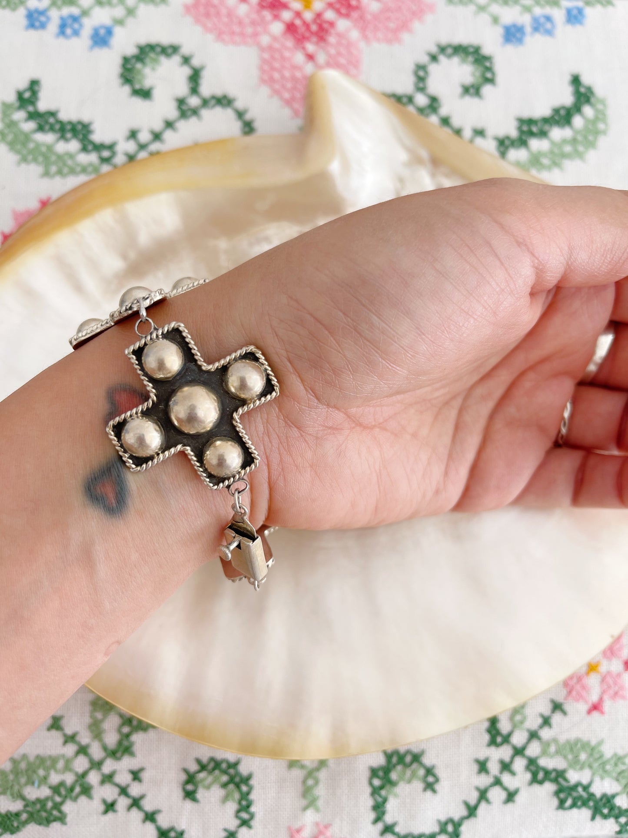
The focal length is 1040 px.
Operator: I'm about to grab the large center dome bead near (194, 408). How wide is it? Use millimeters. Reply in plain English.
Robot: Width-wise, the large center dome bead near (194, 408) comes in at 10 millimetres.
Operator: Do you know how wide the silver bracelet near (193, 415) is? Use millimeters. Reply in plain English.
Robot: The silver bracelet near (193, 415) is approximately 35 millimetres in width.
Operator: how far is the silver bracelet near (193, 415) from the silver ring on finger near (599, 353) in real life
Use millimeters. Reply in plain English.
Robot: Going straight from the silver ring on finger near (599, 353) to the silver bracelet near (193, 415) covers 122 millimetres.
Operator: How much distance separates the camera from the silver ring on finger near (599, 353)? Use millimeters. Reply in plain English.
Robot: The camera's distance to the silver ring on finger near (599, 353) comes out to 274 millimetres.
